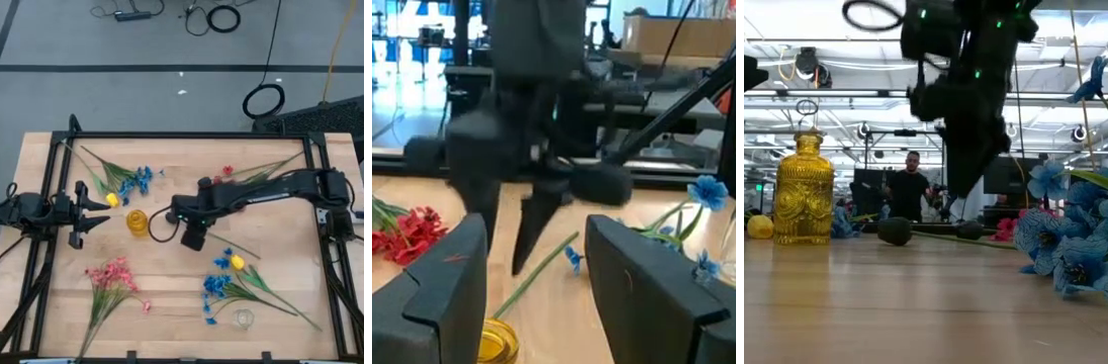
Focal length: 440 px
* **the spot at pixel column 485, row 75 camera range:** 4.2 feet.
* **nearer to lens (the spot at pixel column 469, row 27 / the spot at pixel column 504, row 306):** The spot at pixel column 504, row 306.
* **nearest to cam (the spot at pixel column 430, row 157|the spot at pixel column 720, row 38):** The spot at pixel column 430, row 157.
